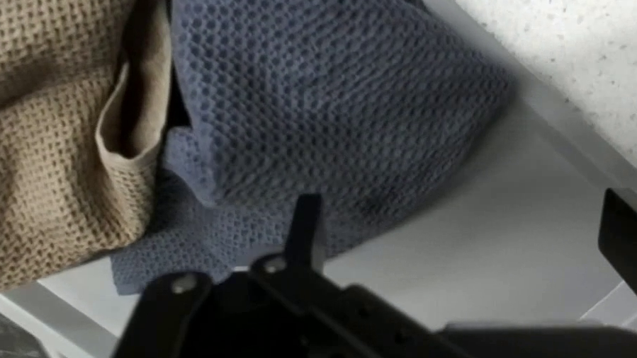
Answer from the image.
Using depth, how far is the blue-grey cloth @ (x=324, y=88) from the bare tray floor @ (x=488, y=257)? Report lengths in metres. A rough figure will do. 0.15m
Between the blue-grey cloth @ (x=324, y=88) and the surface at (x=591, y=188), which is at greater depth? the surface at (x=591, y=188)
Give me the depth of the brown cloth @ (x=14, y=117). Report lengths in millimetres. 250mm
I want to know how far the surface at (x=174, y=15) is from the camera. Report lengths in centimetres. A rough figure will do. 21cm
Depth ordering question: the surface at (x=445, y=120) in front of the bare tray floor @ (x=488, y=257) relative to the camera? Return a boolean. true
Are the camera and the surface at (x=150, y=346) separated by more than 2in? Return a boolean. true
